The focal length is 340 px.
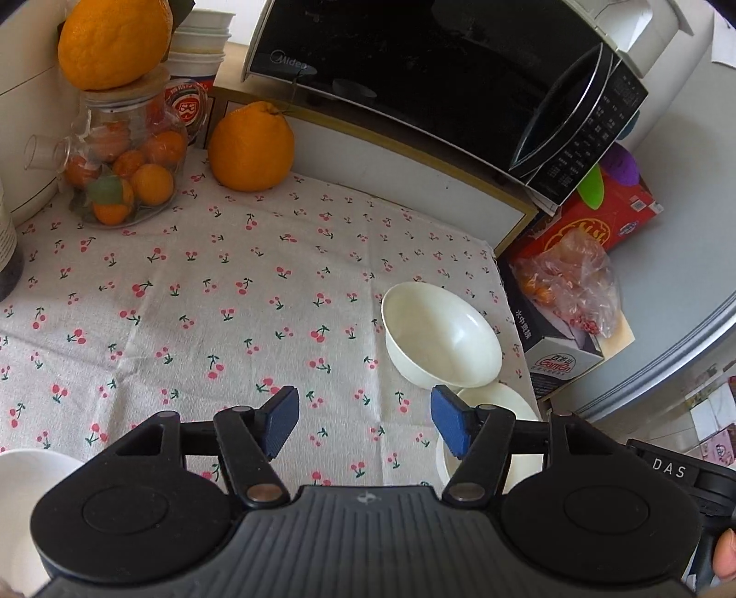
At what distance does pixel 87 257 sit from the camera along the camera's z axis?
0.209 m

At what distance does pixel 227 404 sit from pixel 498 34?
423 millimetres

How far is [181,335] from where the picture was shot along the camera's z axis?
0.722 ft

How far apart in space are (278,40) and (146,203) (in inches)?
7.89

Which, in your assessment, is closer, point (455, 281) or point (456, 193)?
point (455, 281)

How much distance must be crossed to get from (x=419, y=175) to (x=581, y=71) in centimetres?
26.7

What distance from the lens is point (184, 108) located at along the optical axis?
27.2cm

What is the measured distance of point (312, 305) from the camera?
0.289 metres

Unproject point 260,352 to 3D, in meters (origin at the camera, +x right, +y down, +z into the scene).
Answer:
(-0.077, 0.030, 0.243)

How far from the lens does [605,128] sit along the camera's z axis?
310mm

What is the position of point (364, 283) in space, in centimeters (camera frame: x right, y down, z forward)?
(0.0, -2.8, 32.9)

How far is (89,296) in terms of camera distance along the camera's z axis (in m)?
0.195

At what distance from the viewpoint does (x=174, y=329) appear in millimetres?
219

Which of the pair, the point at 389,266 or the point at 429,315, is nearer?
the point at 429,315

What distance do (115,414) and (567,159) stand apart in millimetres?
530

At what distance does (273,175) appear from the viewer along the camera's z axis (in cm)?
32.3

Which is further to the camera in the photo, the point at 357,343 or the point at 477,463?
the point at 357,343

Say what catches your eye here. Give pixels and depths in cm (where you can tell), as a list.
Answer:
- white plate (19, 488)
- black microwave (442, 78): 29.5 cm
- table (193, 295): 24.3 cm
